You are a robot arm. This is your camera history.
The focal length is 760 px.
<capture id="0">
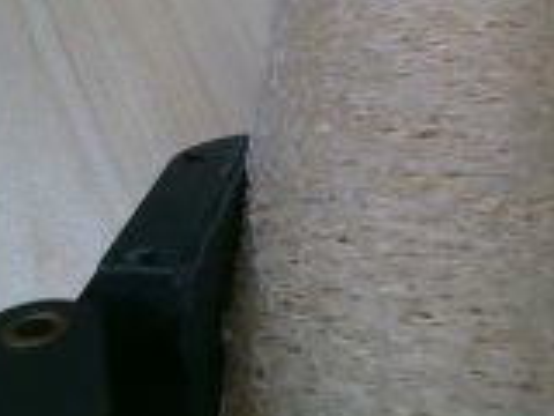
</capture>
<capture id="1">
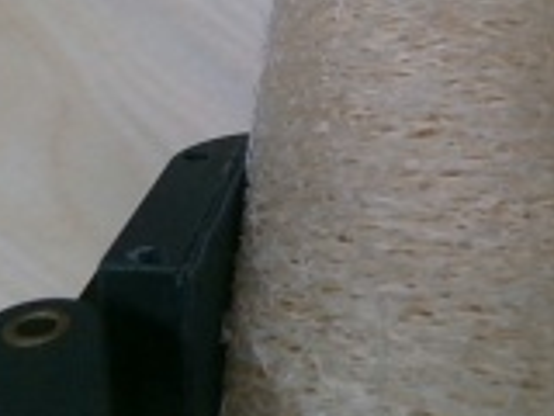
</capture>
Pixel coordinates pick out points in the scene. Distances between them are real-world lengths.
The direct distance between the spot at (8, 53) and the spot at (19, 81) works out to 0.3 inches.
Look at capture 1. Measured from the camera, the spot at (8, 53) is 7.0 inches away.
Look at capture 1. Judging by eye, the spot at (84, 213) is 6.5 inches from the camera.
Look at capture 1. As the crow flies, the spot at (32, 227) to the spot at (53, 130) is 0.9 inches.
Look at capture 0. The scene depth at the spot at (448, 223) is 2.3 inches.
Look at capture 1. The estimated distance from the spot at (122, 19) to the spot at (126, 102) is 0.9 inches.
